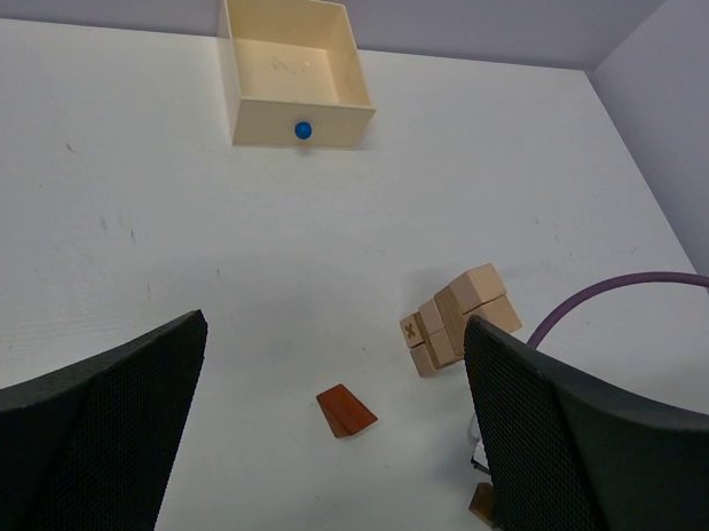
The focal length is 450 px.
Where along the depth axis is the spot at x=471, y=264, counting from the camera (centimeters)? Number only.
55.2
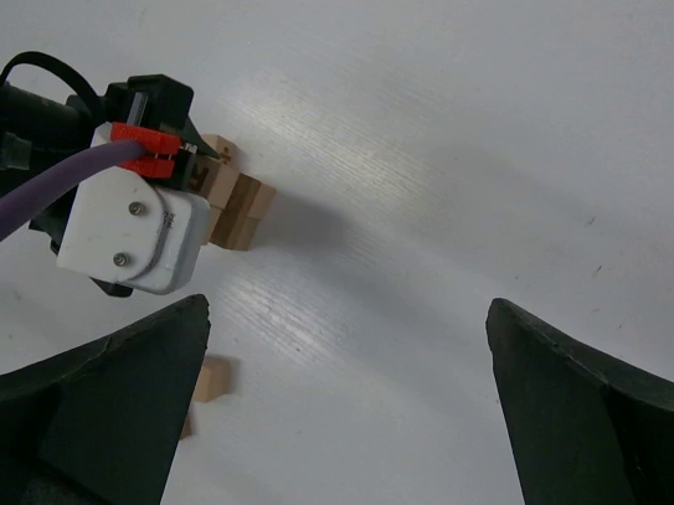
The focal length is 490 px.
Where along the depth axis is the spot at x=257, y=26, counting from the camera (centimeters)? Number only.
43.2
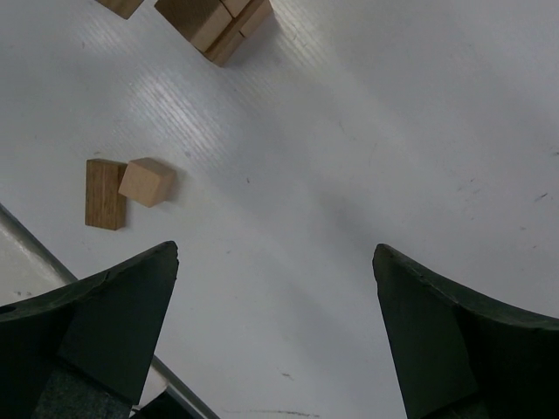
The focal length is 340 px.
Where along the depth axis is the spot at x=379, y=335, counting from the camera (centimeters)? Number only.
31.9
